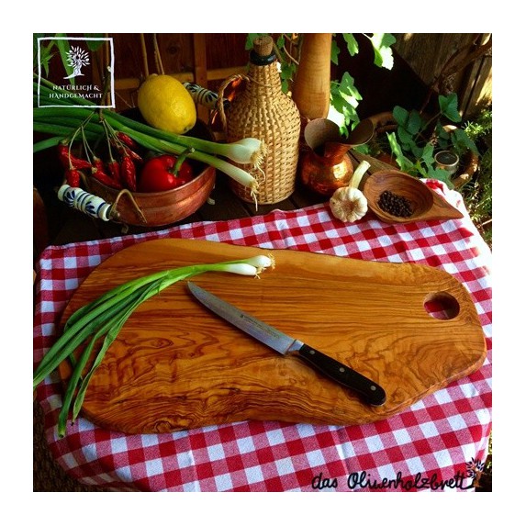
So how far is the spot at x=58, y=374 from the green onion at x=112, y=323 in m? 0.091m
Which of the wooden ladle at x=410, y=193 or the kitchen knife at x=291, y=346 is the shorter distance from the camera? the kitchen knife
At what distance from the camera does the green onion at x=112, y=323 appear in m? 1.089m
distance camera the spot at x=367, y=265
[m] 1.176m
